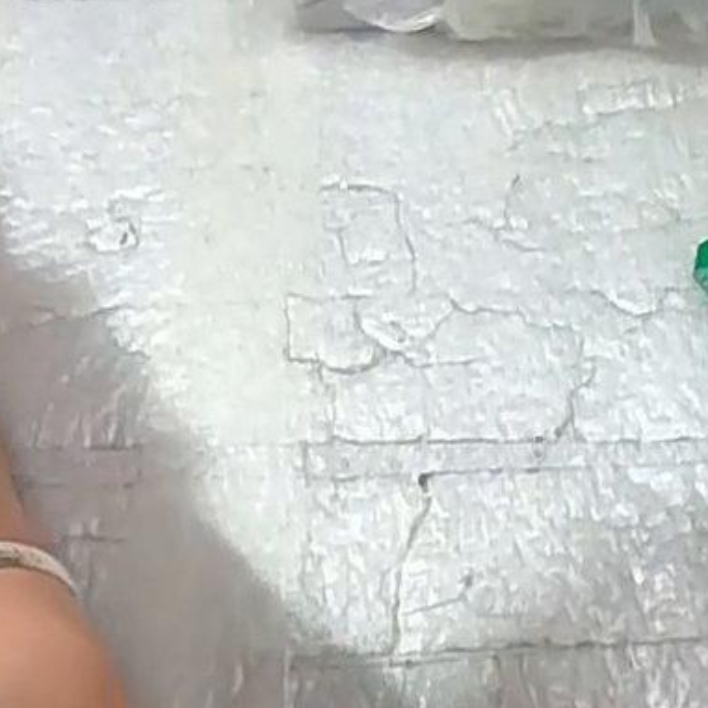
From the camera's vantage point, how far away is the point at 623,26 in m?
0.32

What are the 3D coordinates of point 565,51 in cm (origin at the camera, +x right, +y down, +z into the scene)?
(6.3, -9.1, 32.4)

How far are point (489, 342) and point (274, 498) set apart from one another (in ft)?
0.22

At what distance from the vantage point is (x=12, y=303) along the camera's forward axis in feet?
1.00

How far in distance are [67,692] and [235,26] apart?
20.9 centimetres

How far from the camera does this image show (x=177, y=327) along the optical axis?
0.30 meters

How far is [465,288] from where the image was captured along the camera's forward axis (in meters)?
0.30

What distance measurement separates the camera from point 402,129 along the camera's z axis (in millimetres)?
320

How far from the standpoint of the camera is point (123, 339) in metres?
0.30

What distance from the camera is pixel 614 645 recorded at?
26.2 cm

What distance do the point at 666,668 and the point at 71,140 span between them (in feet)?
0.70

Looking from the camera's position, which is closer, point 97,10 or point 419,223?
point 419,223

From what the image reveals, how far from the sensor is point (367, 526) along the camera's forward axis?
279mm

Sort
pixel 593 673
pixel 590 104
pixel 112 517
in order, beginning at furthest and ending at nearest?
1. pixel 590 104
2. pixel 112 517
3. pixel 593 673

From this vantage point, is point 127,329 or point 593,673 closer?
point 593,673

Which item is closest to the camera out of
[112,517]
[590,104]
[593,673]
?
[593,673]

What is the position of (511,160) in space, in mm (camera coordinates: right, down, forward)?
(45, -55, 311)

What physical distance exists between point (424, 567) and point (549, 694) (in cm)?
4.0

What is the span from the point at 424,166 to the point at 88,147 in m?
0.10

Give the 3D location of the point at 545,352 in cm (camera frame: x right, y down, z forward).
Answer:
(5.0, 0.0, 29.0)

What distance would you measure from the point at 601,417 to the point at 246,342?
0.09 meters

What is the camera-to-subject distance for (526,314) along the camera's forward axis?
293 millimetres

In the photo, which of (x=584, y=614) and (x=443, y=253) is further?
(x=443, y=253)
